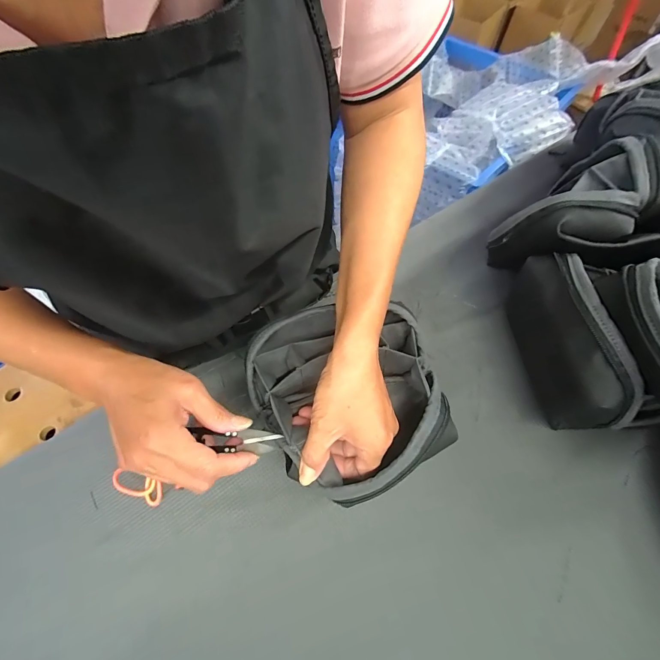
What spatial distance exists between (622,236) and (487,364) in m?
0.170

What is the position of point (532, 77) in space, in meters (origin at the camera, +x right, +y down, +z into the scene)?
(0.963, -1.199, 1.592)

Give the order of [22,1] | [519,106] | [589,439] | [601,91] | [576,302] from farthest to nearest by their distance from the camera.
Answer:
1. [601,91]
2. [519,106]
3. [589,439]
4. [576,302]
5. [22,1]

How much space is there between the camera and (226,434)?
0.865ft

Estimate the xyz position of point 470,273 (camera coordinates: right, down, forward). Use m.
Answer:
(0.195, -0.078, 0.466)

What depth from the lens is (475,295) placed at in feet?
1.443

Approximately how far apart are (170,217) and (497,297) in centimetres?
40.5

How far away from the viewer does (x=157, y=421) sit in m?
0.222

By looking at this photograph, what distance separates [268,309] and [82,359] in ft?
0.512

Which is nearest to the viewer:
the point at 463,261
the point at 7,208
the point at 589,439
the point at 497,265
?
the point at 7,208

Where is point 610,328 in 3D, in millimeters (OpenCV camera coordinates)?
(222, -1, 265)

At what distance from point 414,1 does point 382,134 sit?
0.076 m

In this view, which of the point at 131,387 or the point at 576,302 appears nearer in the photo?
the point at 131,387

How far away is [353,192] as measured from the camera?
27.6 cm

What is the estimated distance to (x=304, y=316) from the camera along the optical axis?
0.300 m

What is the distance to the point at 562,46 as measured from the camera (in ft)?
5.141

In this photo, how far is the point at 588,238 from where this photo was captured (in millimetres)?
315

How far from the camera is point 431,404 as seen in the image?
10.60 inches

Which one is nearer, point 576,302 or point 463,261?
point 576,302

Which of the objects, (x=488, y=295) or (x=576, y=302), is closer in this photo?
(x=576, y=302)

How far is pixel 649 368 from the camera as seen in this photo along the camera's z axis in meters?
0.246

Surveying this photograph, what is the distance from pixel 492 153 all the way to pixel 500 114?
13.9cm

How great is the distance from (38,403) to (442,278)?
0.717 m
